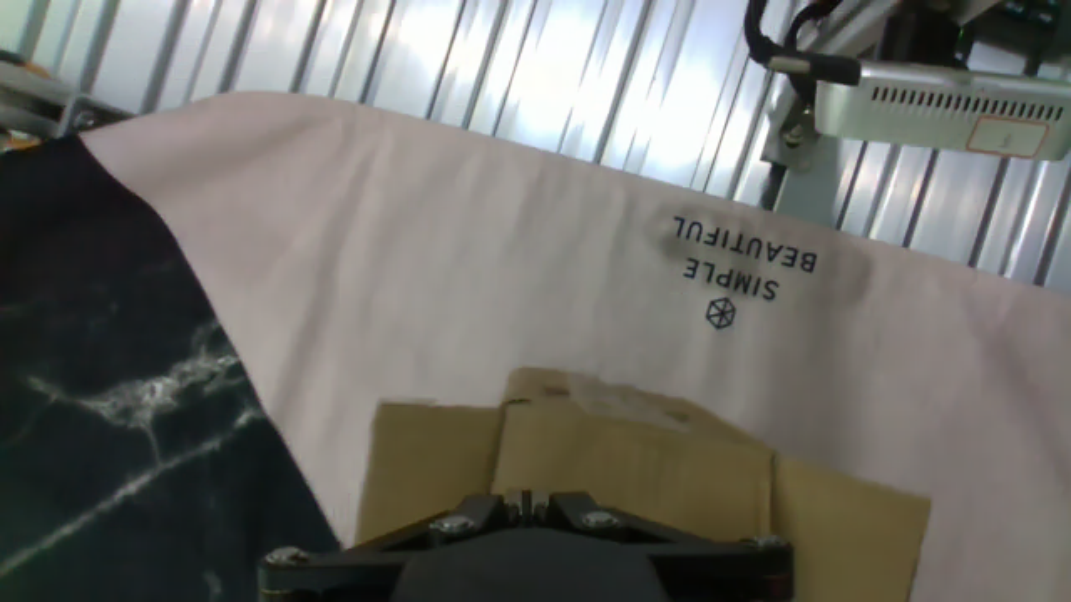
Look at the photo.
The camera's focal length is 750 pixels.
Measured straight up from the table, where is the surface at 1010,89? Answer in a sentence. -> Relative to the table, the height of the surface at 1010,89 is 0.192 m.
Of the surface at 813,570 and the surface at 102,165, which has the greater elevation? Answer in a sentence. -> The one that's higher is the surface at 813,570.
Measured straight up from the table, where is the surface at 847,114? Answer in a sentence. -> Measured up from the table, the surface at 847,114 is at 0.184 m.
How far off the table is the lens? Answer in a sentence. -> The camera is 0.434 m above the table.
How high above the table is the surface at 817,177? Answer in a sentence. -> The surface at 817,177 is 0.000 m above the table.
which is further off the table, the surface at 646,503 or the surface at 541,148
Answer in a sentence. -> Of the surface at 646,503 and the surface at 541,148, the surface at 646,503 is higher.
